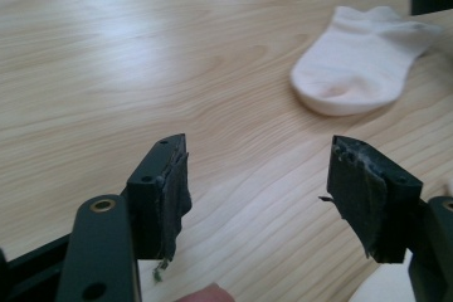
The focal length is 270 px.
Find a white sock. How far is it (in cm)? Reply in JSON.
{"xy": [349, 72], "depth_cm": 21.4}
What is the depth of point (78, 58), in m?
0.187
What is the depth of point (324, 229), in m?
0.146
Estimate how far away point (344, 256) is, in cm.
14.0
